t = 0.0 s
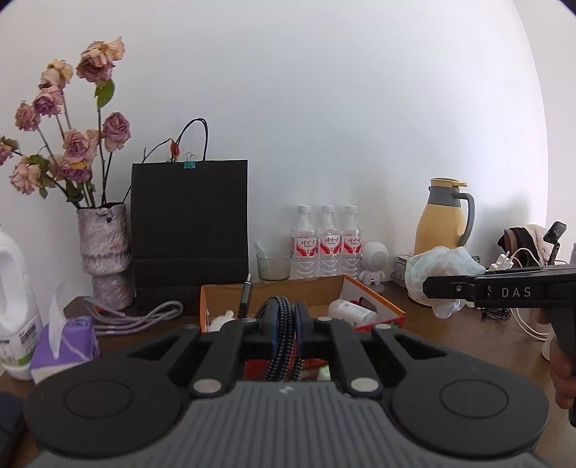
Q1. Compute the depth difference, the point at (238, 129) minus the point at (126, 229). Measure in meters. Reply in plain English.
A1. 0.081 m, approximately.

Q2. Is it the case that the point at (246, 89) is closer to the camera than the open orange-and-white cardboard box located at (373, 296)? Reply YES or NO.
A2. NO

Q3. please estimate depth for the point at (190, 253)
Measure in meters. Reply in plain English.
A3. Approximately 0.531 m.

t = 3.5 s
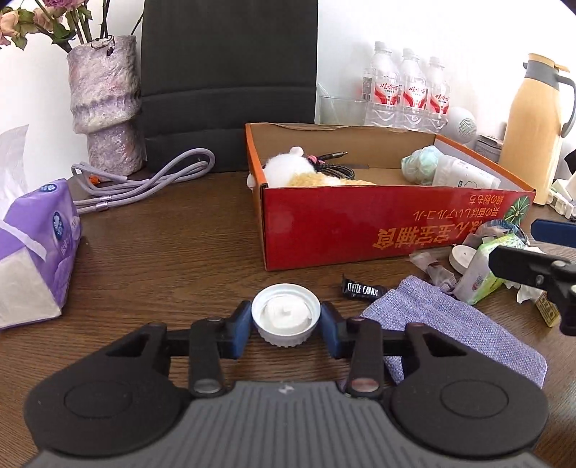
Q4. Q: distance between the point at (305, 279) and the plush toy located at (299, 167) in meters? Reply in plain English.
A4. Around 0.097 m.

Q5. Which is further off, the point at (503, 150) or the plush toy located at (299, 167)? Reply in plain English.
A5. Probably the point at (503, 150).

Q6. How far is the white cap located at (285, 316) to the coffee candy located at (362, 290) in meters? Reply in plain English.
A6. About 0.064 m.

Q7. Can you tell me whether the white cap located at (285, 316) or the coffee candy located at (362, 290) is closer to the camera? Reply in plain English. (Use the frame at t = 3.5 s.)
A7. The white cap is nearer.

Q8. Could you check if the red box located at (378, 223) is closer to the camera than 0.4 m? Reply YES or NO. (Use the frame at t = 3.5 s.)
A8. YES

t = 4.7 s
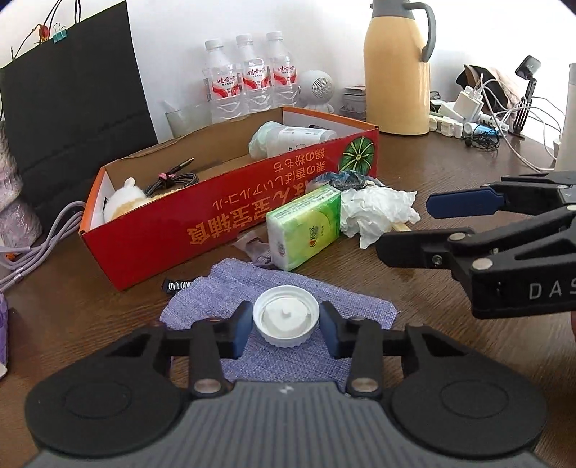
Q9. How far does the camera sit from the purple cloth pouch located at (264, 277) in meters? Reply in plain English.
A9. It's about 0.201 m away.

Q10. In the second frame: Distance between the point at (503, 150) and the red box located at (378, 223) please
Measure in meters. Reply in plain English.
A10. I'd say 0.476 m.

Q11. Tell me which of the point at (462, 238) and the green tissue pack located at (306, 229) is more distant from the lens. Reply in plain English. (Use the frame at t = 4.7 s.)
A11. Farther: the green tissue pack located at (306, 229)

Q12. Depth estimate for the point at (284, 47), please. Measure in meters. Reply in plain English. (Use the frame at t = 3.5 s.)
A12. The depth is 0.296 m.

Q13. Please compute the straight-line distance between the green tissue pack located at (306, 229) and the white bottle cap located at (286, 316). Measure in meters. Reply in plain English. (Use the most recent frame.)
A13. Straight line: 0.077 m.

